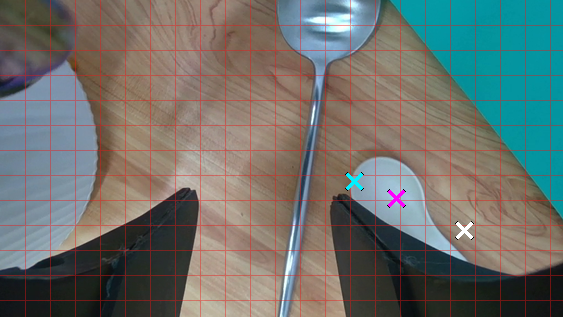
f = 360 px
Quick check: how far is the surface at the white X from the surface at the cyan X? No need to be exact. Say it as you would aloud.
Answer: seventy millimetres
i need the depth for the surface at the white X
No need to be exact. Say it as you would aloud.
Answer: one hundred ninety-nine millimetres
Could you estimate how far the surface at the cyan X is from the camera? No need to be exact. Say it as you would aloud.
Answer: one hundred eighty-four millimetres
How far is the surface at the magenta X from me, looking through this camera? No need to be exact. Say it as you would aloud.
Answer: one hundred eighty-six millimetres
